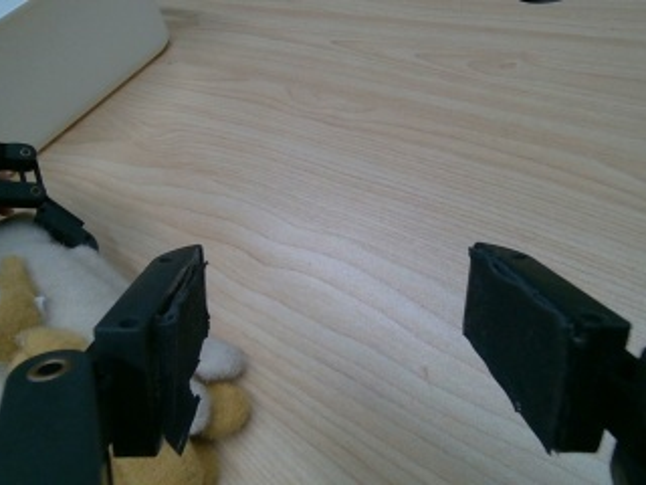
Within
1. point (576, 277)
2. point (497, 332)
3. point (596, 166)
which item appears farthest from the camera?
point (596, 166)

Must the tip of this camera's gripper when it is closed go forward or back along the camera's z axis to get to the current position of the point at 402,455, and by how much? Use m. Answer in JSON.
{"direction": "forward", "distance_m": 0.045}

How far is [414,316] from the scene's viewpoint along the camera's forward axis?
0.19 metres

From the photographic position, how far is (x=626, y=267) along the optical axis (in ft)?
0.60

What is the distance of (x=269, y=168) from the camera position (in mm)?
270

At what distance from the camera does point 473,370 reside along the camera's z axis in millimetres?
171

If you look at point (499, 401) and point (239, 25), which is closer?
point (499, 401)

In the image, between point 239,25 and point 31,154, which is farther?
point 239,25

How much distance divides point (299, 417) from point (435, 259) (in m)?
0.09

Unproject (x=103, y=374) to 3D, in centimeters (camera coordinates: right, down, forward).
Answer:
(-3.4, 2.1, 6.6)

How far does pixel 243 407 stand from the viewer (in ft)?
0.57

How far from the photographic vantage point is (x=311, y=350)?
0.623 feet

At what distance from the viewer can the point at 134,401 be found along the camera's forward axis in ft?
0.22

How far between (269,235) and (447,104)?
0.13 m

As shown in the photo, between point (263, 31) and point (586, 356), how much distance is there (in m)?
0.39

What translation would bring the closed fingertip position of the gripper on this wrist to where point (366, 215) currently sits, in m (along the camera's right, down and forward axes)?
(0.020, -0.021, 0.117)

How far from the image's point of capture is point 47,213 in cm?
22.2

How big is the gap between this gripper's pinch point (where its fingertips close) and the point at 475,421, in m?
0.09

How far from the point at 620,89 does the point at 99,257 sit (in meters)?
0.29

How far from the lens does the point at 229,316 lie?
0.21 meters

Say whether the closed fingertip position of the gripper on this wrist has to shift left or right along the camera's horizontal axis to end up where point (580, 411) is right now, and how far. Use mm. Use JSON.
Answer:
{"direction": "right", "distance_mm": 38}

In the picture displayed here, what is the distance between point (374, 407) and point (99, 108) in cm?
35.0

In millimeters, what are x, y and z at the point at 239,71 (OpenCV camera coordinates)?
(-69, -140, 355)

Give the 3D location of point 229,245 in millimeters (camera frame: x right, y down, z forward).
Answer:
(-52, 2, 238)

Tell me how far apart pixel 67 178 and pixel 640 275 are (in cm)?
35.3

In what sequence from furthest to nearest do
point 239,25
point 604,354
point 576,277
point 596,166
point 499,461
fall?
point 239,25 > point 596,166 > point 576,277 > point 499,461 > point 604,354

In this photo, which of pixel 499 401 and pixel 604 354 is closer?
pixel 604 354
